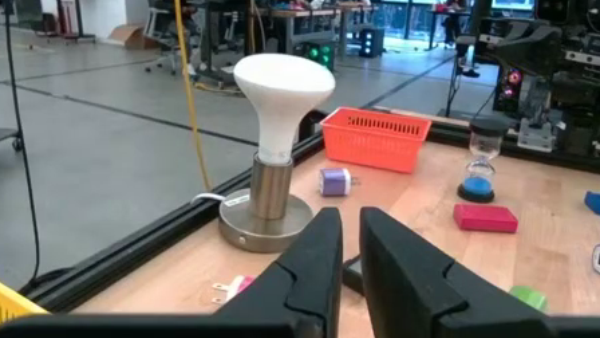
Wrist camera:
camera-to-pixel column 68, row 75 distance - 4.5 m
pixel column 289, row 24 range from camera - 4.1 m
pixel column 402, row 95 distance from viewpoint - 3.5 m
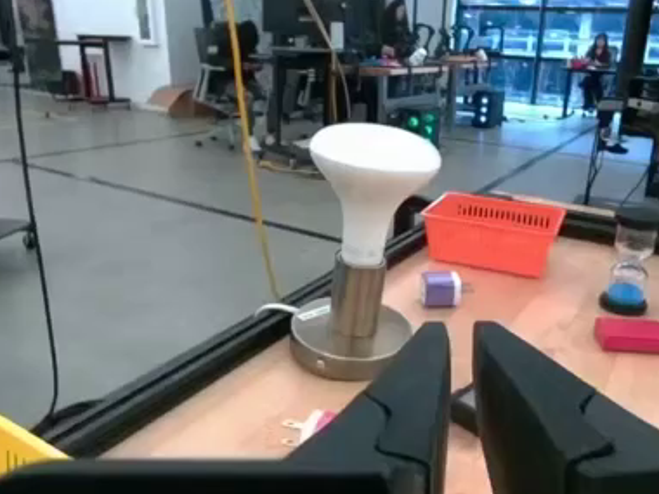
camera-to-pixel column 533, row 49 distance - 4.7 m
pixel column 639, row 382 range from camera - 0.4 m
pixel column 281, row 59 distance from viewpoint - 4.3 m
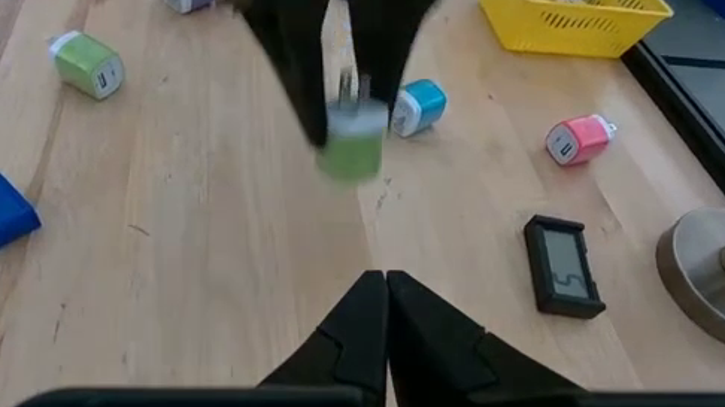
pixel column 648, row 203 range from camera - 0.4 m
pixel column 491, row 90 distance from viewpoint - 0.4 m
